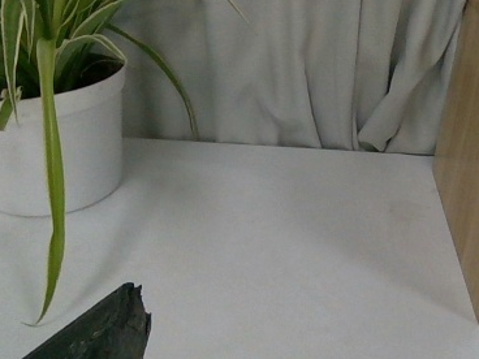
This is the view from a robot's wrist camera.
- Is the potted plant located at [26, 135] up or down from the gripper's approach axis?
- Move the gripper down.
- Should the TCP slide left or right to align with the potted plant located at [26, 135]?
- Left, as far as I can tell.
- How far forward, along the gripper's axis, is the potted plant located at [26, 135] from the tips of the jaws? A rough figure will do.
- That'd be 13 in.
